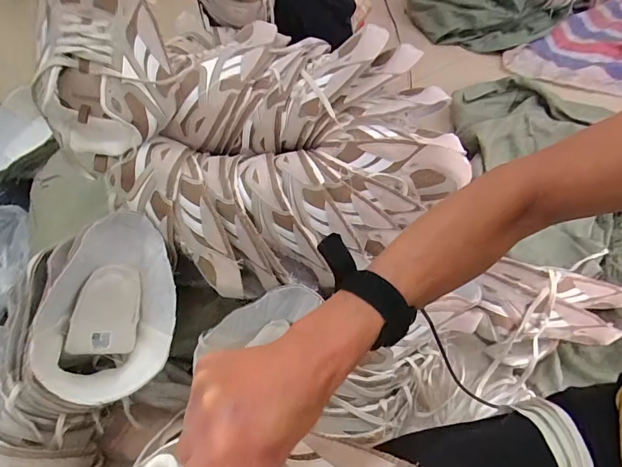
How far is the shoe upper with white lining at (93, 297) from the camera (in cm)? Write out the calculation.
Edges: (105, 216), (105, 404)
Real span ~ 25.6 cm
Apparent span = 404 - 216 = 188 px
Focal length ~ 400 px
Depth = focal length * real span / apparent span = 400 * 25.6 / 188 = 54.5 cm
